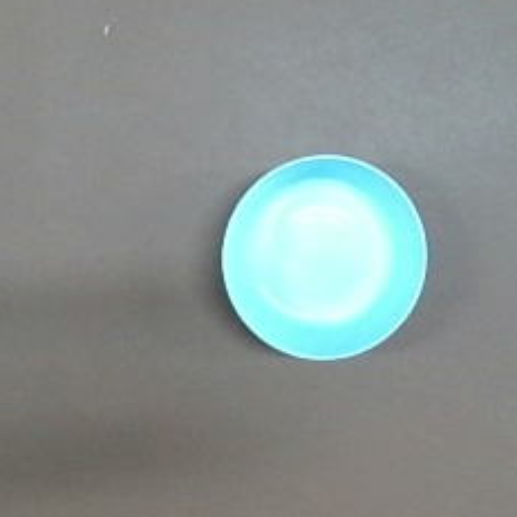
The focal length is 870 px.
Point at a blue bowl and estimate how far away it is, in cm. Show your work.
Pixel: (323, 249)
Edge pixels: (222, 257), (426, 257)
Span in pixels = 426 - 222 = 204 px
Physical span ≈ 12.4 cm
Distance from the camera = focal length · physical span / span in pixels = 870 · 12.4 / 204 = 52.9 cm
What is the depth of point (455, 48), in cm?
52.3
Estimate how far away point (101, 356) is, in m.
0.561
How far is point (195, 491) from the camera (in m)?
0.578
